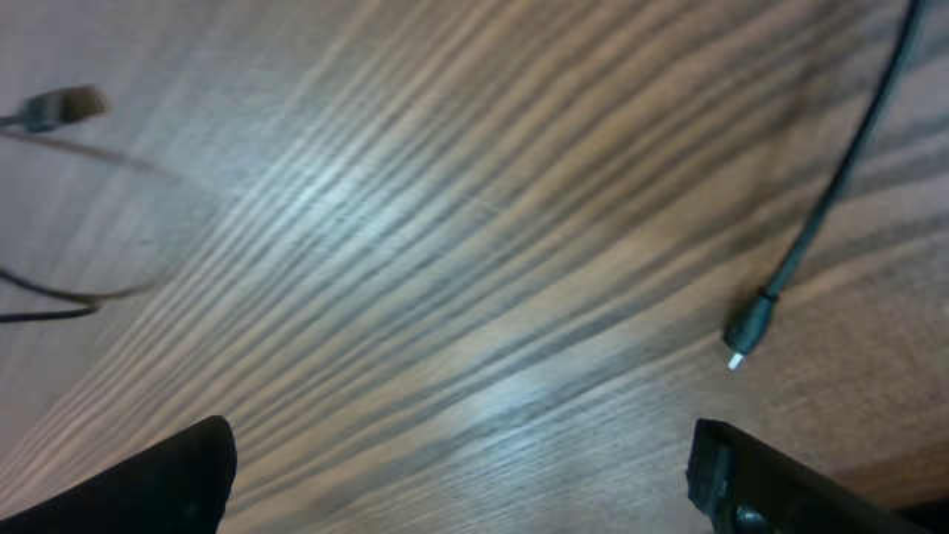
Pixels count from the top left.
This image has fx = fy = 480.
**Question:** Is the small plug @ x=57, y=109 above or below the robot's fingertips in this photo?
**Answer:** above

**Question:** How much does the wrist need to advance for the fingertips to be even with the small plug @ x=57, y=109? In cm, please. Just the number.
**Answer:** 14.0

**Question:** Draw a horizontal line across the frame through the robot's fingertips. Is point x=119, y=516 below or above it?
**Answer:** below

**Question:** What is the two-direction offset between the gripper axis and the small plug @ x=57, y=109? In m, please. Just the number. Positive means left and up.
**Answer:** (0.177, 0.048)

